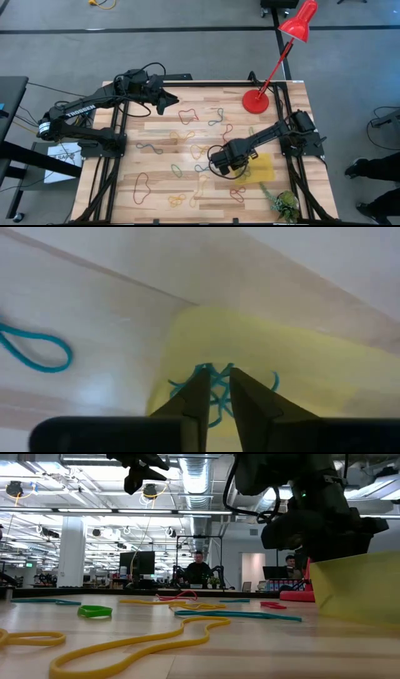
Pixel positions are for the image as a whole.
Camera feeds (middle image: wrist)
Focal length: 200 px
The along-axis distance from the fingertips to the bin @ [300, 371] works out to four centimetres.
The off-center distance of the bin @ [300, 371] from the gripper centerline is seven centimetres to the right.
